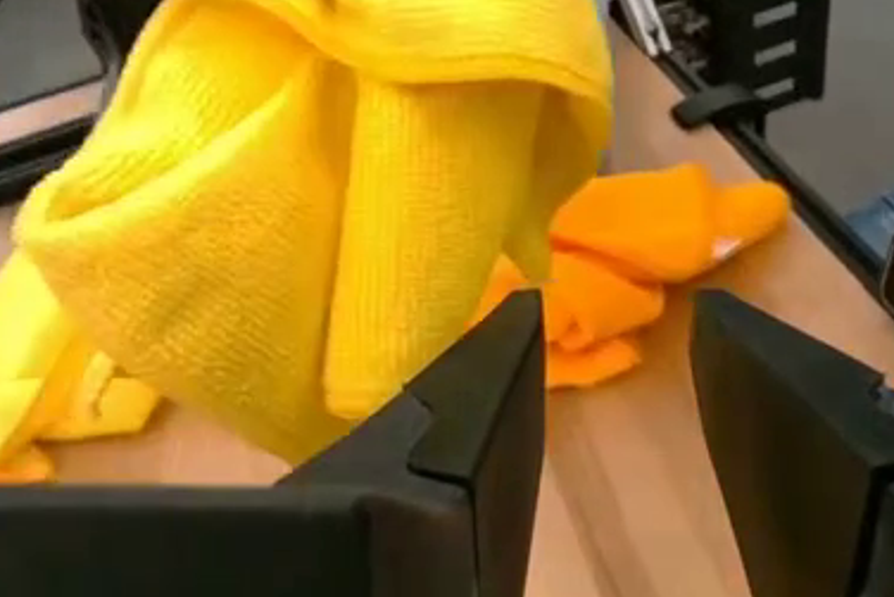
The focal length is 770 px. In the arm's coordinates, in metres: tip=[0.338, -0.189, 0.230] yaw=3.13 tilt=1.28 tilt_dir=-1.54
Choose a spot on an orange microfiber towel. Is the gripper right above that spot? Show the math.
Orange microfiber towel: pixel (652, 224)
Spot straight below the gripper: below the image
Offset right in the image ≈ 0.017 m
Offset up in the image ≈ 0.235 m
Image right, in the arm's axes = (cos(yaw), sin(yaw)) = (cos(3.13), sin(3.13)) = (-1.000, 0.012)
Image up, in the arm's axes = (-sin(yaw), cos(yaw)) = (-0.012, -1.000)
Move = offset right × image right + offset up × image up = 0.017 × (-1.000, 0.012) + 0.235 × (-0.012, -1.000) = (-0.020, -0.235) m
New position = tip + move = (0.338, -0.189) + (-0.020, -0.235) = (0.318, -0.424) m
Length of the move = √((-0.020)² + (-0.235)²) = 0.236 m
Lined up (within 0.02 m)? 0.236 ≥ 0.02, so no
